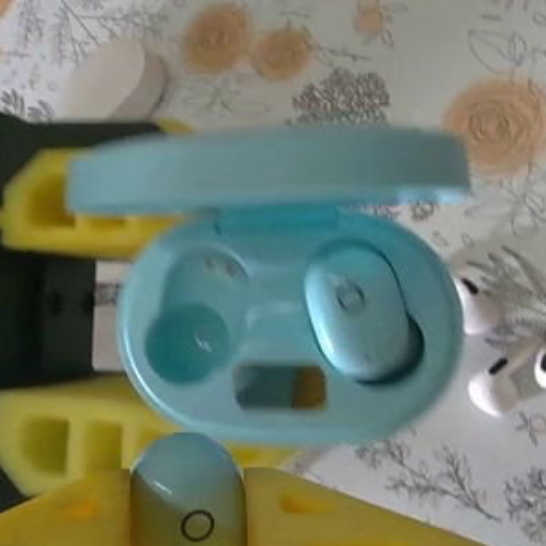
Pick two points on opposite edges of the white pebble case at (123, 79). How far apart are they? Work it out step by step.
Physical span ≈ 5.2 cm
Edge pixels: (68, 79), (165, 79)
Apparent span = 165 - 68 = 97 px
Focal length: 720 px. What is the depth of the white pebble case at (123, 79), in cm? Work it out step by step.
Distance from the camera = focal length × physical span / apparent span = 720 × 5.2 / 97 = 38.6 cm
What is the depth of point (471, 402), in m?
0.261
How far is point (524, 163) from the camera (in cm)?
27.2
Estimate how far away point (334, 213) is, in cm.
12.0
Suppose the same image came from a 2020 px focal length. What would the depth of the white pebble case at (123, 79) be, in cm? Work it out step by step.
Distance from the camera = focal length × physical span / apparent span = 2020 × 5.2 / 97 = 108.3 cm
